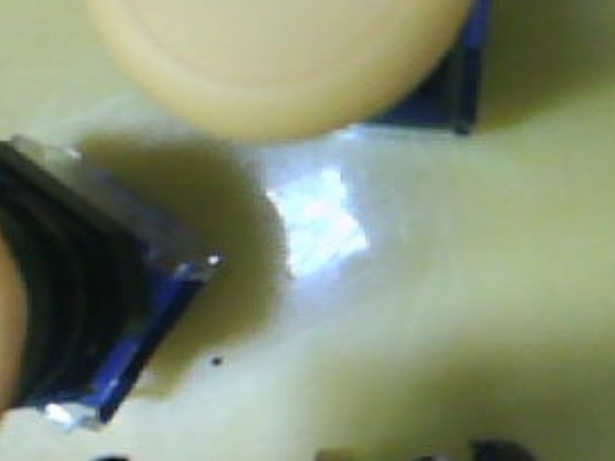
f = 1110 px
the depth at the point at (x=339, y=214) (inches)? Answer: 7.0 in
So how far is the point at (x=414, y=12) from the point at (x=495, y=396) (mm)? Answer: 89 mm
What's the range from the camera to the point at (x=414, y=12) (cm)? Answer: 10.0 cm
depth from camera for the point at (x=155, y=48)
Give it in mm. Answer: 103 mm
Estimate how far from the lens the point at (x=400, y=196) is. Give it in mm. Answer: 176 mm
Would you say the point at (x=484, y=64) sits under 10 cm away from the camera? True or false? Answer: false
